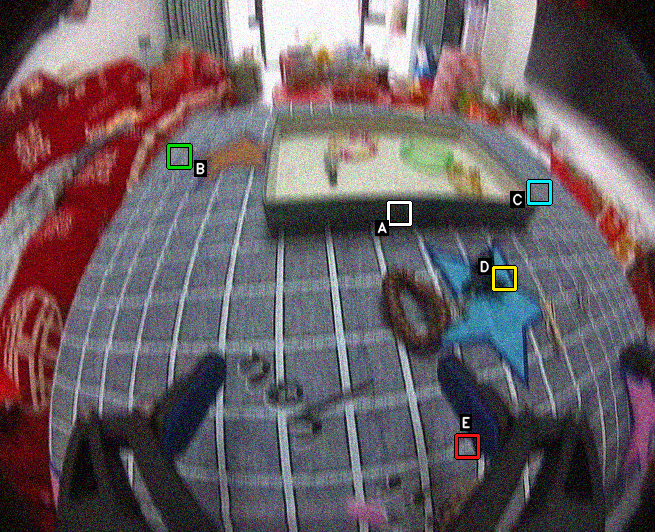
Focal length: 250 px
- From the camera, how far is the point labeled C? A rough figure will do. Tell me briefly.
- Maybe 0.28 m.
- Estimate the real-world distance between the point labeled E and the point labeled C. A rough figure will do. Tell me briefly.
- Looks like 0.38 m.
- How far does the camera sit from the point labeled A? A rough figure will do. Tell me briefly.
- It's 0.20 m away.
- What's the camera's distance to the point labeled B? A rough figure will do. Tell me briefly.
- About 0.31 m from the camera.
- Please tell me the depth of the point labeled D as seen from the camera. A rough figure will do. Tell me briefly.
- Somewhere near 0.19 m.
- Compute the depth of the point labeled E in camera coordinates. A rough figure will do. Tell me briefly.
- Depth: 0.11 m.
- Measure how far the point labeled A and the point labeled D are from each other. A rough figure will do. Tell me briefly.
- ~0.11 m
